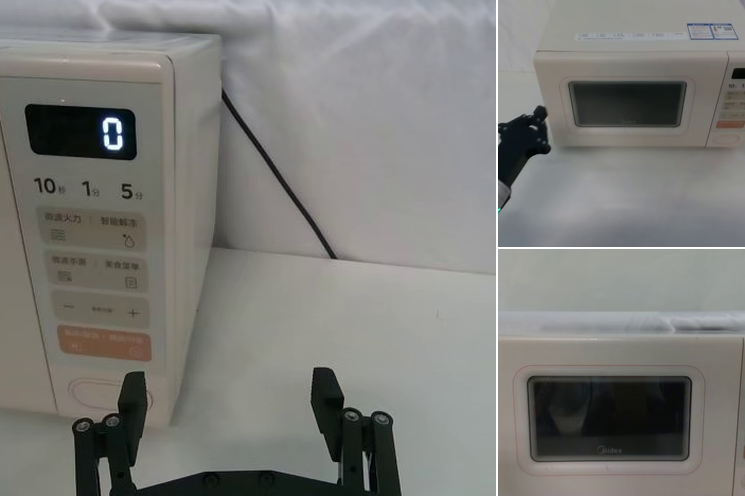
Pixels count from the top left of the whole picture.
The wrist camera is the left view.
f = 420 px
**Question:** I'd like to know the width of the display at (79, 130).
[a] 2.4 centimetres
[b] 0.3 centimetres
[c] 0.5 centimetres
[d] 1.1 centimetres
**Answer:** [a]

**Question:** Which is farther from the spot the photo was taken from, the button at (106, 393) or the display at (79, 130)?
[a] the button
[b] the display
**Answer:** [a]

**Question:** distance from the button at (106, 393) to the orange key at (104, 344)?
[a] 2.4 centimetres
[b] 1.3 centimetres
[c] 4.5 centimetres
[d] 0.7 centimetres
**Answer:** [c]

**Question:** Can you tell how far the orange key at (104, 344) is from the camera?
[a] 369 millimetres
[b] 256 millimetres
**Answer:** [b]

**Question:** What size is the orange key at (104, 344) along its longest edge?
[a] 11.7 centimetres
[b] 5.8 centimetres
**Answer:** [b]

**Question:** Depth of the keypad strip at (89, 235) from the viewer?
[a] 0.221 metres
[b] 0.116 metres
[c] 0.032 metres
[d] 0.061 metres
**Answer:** [a]

